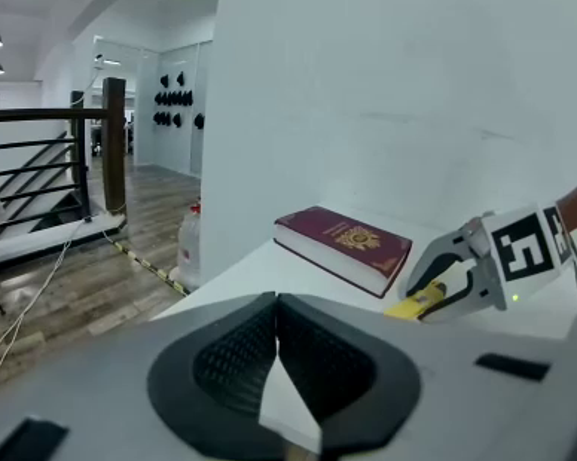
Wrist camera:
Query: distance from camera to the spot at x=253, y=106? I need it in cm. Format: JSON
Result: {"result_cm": 71.8}
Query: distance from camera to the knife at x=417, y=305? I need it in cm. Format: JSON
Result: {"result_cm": 28.3}
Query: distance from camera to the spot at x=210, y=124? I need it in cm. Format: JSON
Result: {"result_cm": 82.6}
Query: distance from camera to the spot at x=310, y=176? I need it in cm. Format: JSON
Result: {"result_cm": 72.2}
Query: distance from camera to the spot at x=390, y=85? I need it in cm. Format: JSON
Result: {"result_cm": 51.8}
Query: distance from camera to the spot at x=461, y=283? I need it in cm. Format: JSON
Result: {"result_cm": 36.7}
